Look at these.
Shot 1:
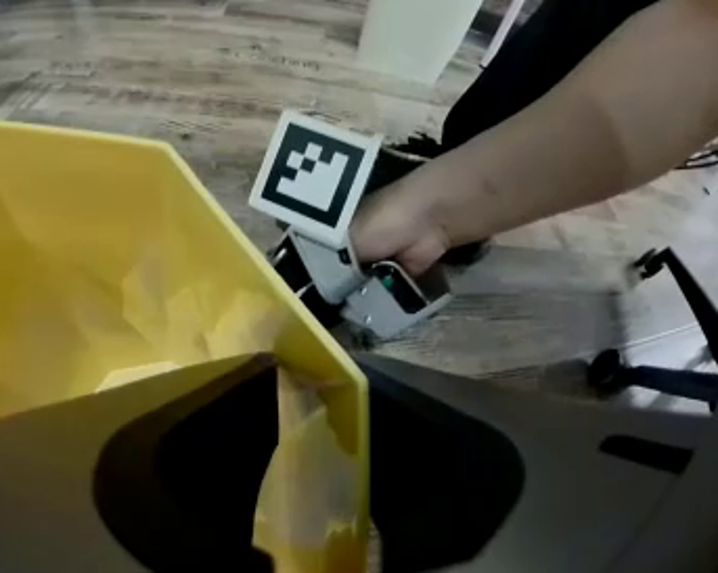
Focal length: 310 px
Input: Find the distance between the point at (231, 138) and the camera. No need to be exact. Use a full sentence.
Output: The point at (231, 138) appears at a camera distance of 455 millimetres.
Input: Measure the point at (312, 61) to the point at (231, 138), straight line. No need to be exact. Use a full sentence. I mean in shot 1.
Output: The real-world distance between the point at (312, 61) and the point at (231, 138) is approximately 373 millimetres.
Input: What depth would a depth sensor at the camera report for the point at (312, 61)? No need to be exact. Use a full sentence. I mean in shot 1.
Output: The range from the camera to the point at (312, 61) is 637 millimetres.
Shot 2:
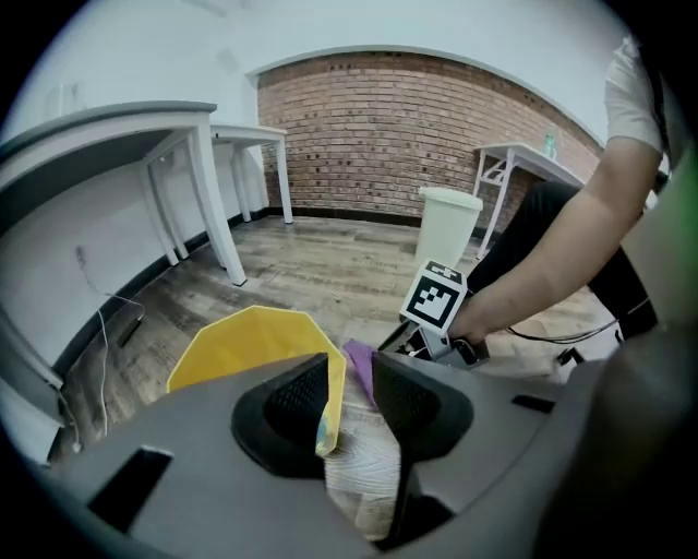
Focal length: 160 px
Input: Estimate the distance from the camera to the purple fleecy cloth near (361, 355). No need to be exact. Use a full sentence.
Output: The purple fleecy cloth near (361, 355) lies at roughly 273 millimetres from the camera.
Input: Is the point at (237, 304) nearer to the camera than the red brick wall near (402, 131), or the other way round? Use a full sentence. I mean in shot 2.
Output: For the red brick wall near (402, 131) versus the point at (237, 304), closer to the camera is the point at (237, 304).
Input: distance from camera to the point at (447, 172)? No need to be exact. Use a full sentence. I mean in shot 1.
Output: The image puts the point at (447, 172) at a depth of 202 millimetres.
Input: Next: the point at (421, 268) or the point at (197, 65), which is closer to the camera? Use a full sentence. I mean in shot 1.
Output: Comparing how far the point at (421, 268) and the point at (197, 65) are from the camera, the nearer is the point at (421, 268).
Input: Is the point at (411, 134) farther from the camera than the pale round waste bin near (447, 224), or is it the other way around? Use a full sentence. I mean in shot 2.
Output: Between the point at (411, 134) and the pale round waste bin near (447, 224), the more distant from the lens is the point at (411, 134).
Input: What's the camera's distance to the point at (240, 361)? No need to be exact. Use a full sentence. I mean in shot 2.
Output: The point at (240, 361) appears at a camera distance of 219 millimetres.
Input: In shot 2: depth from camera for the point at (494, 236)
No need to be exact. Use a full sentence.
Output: The image puts the point at (494, 236) at a depth of 1203 millimetres.
